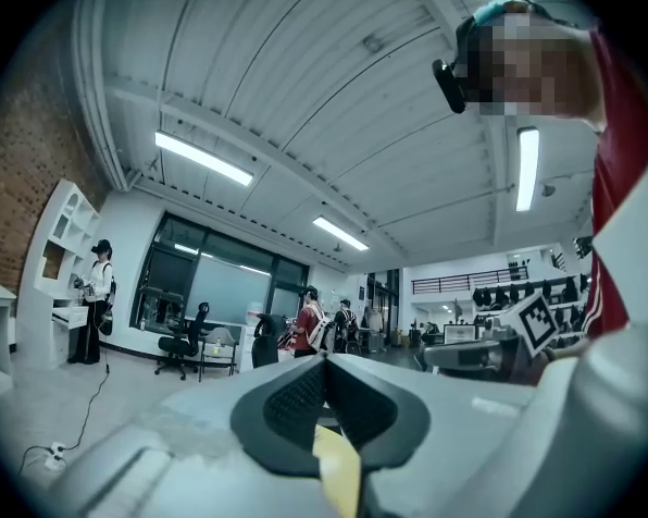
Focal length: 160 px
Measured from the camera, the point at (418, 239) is 3.00 meters away.
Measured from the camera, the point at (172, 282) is 2.31 meters away.
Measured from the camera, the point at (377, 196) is 2.16 meters away.
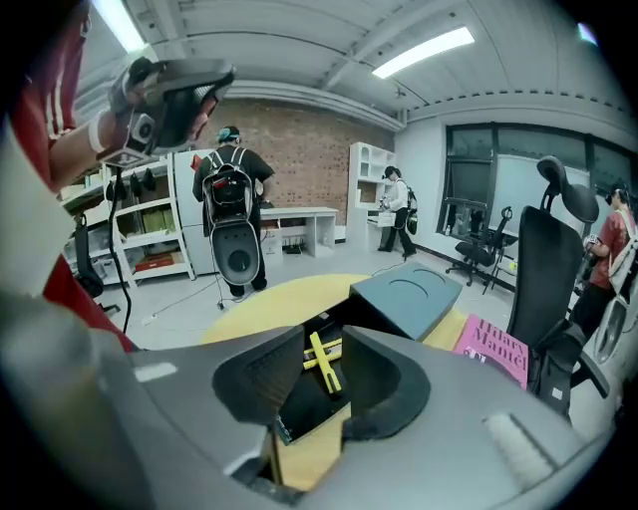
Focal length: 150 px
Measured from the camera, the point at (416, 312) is 0.22 meters away.
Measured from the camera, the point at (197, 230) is 1.44 meters away.
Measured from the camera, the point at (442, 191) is 2.29 meters away.
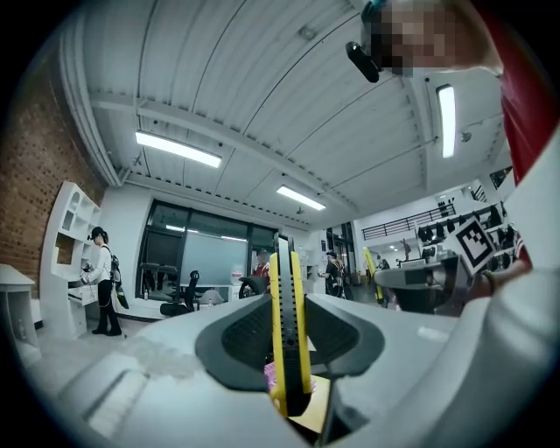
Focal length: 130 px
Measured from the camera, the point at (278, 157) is 1.81 meters away.
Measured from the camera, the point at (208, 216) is 3.14 meters away.
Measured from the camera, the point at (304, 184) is 2.54 meters away.
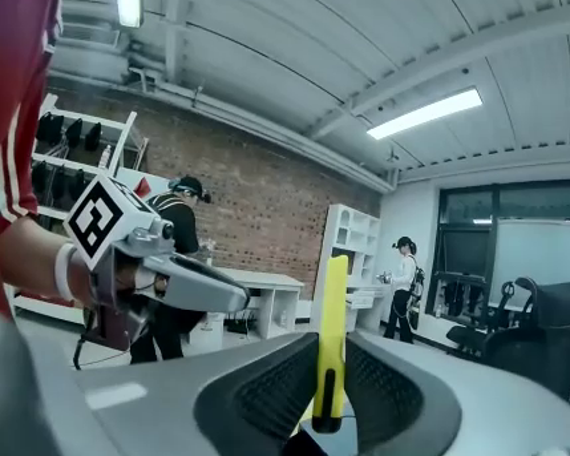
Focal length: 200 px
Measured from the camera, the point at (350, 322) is 2.48 meters away.
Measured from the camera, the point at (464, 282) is 2.14 meters away.
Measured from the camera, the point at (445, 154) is 2.25 meters away.
